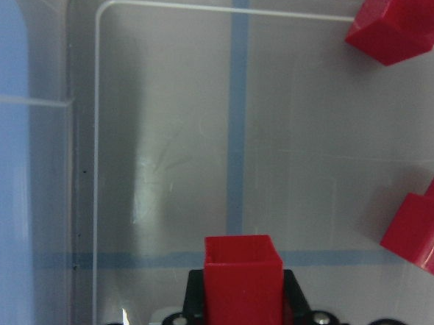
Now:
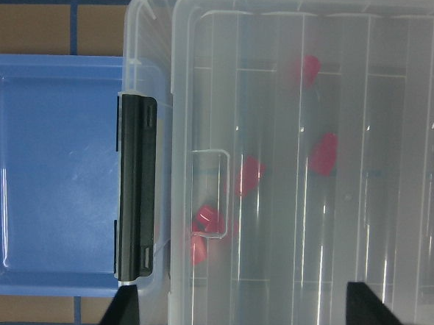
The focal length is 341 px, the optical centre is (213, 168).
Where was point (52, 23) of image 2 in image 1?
out of view
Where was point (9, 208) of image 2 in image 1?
out of view
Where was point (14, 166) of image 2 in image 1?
out of view
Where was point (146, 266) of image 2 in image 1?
out of view
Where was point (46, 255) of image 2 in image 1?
out of view
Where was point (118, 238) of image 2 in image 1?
out of view
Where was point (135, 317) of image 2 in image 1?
on the gripper
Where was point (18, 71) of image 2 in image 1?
out of view
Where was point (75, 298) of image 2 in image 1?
out of view
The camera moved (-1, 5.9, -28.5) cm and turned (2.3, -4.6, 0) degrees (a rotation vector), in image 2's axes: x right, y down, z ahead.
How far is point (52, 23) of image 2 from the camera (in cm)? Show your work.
In image 1: out of view, so can't triangulate
Estimated depth ≈ 47.6 cm
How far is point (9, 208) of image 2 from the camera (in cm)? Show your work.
In image 1: out of view, so can't triangulate
Estimated depth ≈ 49.2 cm
